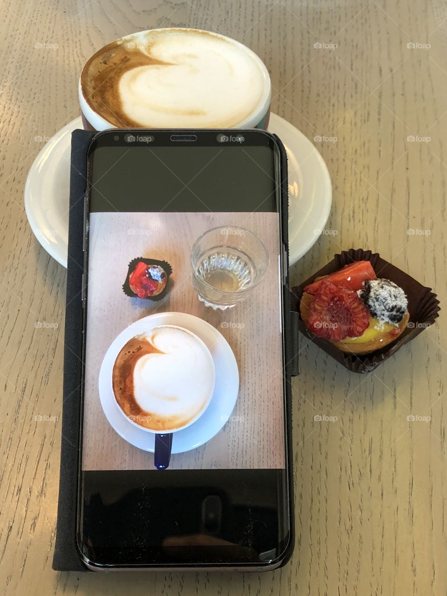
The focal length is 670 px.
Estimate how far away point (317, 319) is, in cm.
27.2
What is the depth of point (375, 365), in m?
0.279
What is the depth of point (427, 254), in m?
0.305
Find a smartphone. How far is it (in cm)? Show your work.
Position in the image: (184, 353)
Opposite edges: (184, 567), (187, 132)
Size in the image = √((187 - 184)² + (567 - 132)²) = 435 px
True size ≈ 16.3 cm
Distance = focal length · true size / size in the image = 670 · 16.3 / 435 = 25.1 cm
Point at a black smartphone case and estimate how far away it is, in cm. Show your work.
Position in the image: (73, 362)
Opposite edges: (82, 571), (94, 133)
Size in the image = √((94 - 82)² + (571 - 133)²) = 438 px
True size ≈ 17.2 cm
Distance = focal length · true size / size in the image = 670 · 17.2 / 438 = 26.3 cm
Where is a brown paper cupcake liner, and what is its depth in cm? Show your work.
Position in the image: (388, 271)
Opposite edges: (293, 309), (438, 304)
Size in the image = √((438 - 293)² + (309 - 304)²) = 145 px
True size ≈ 6.3 cm
Distance = focal length · true size / size in the image = 670 · 6.3 / 145 = 29.1 cm
